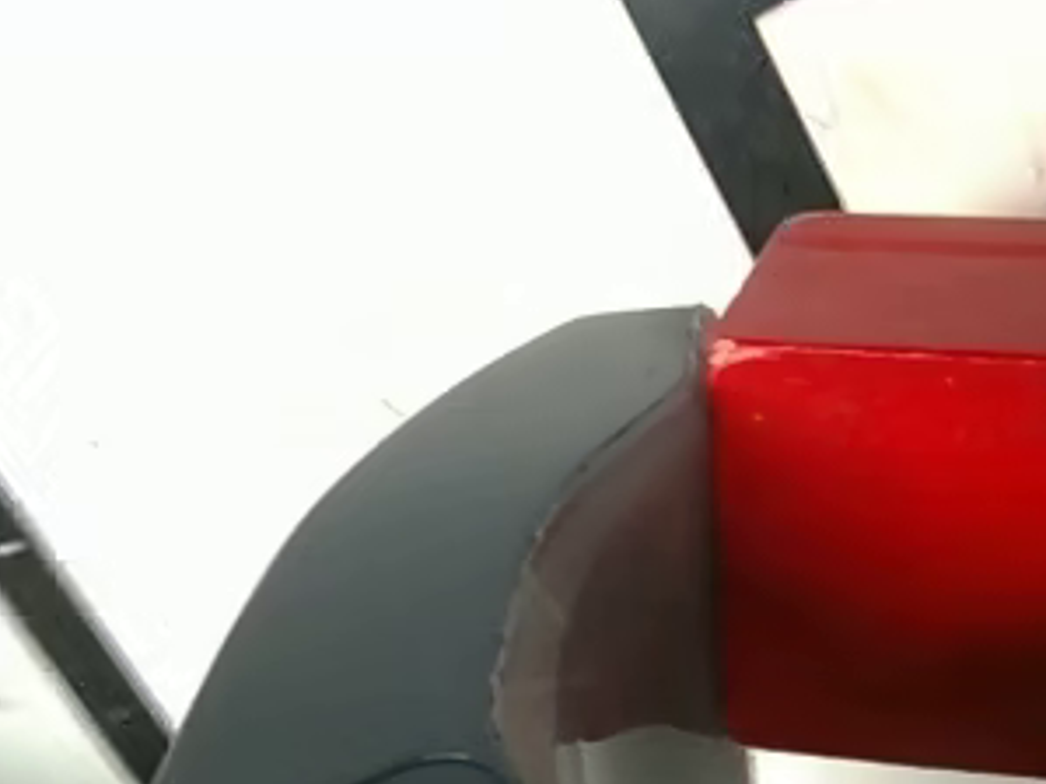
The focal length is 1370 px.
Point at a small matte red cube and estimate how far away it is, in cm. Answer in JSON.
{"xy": [963, 411], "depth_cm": 10.5}
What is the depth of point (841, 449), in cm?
10.8
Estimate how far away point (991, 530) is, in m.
0.11
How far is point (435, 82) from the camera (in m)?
0.23
